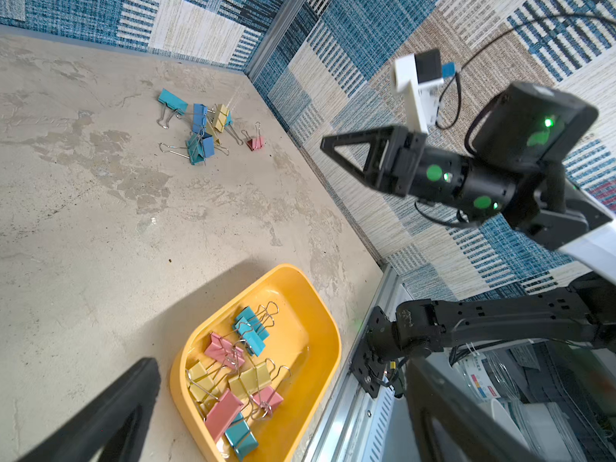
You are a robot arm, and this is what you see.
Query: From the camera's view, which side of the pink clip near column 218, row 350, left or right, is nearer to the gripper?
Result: Right.
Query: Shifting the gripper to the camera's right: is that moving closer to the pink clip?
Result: No.
